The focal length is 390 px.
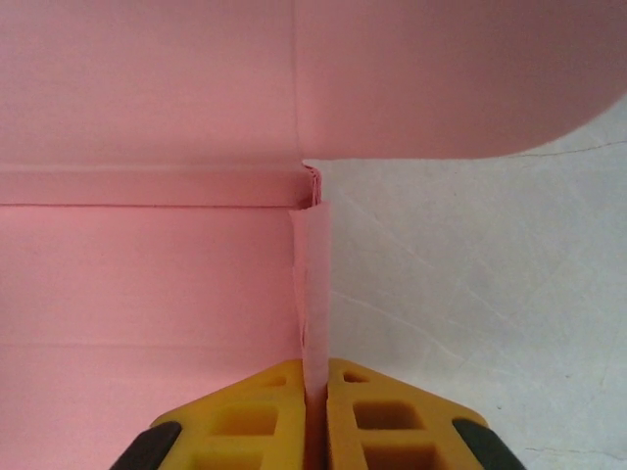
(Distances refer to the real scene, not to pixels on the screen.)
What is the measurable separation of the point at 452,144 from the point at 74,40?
0.362 ft

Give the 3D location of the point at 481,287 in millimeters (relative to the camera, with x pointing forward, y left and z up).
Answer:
(115, -52, -15)

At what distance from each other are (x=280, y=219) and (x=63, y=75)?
7.3 cm

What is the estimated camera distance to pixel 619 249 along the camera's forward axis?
0.114 m

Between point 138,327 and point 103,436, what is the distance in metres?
0.037

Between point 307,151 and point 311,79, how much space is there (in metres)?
0.020

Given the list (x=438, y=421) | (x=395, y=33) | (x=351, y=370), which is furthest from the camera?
(x=395, y=33)

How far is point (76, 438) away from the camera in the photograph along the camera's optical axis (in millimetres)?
119

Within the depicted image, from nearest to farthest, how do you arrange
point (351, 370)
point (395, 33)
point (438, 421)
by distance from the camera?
point (438, 421) → point (351, 370) → point (395, 33)

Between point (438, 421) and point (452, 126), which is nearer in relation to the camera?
point (438, 421)

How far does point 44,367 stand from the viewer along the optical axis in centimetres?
11.7

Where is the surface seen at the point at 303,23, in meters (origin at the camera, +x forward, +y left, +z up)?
(0.107, 0.002, 0.060)

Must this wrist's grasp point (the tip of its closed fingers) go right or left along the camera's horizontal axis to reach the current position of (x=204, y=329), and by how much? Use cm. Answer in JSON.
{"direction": "left", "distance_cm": 3.3}

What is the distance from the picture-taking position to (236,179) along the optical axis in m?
0.110

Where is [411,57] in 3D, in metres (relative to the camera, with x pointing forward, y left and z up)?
(0.109, -0.029, 0.051)

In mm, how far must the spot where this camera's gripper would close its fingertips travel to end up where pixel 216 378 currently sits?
38

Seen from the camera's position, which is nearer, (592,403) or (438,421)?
(438,421)

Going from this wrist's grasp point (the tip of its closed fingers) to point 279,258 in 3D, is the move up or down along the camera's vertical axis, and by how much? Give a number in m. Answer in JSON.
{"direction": "up", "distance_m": 0.029}

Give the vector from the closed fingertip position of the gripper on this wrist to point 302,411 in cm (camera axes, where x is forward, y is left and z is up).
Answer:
(-2.6, 0.3, 0.5)

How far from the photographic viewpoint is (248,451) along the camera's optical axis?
5.8 centimetres

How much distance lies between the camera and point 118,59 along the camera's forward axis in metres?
0.106

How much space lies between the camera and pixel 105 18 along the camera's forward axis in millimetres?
106

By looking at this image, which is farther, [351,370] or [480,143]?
[480,143]

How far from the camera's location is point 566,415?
11.8cm

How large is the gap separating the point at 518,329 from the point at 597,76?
77 millimetres

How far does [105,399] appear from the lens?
0.117 meters

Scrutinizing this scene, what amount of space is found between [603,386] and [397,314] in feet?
0.223
